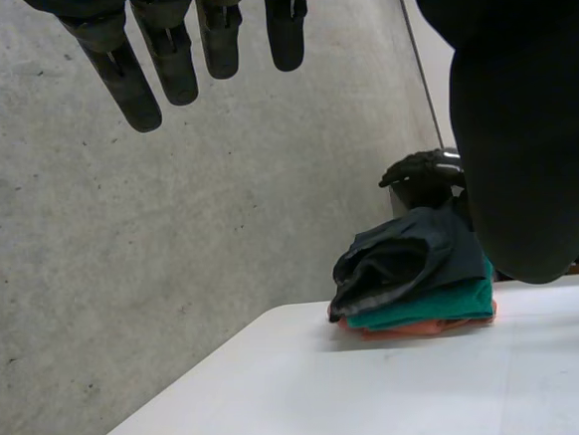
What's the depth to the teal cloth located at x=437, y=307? 20.6 in
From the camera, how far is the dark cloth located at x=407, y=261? 20.8 in
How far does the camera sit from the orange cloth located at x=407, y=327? 22.0 in
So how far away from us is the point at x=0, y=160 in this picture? 22.1 in
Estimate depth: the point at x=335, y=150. 54.2 in
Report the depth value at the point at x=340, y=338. 25.3 in
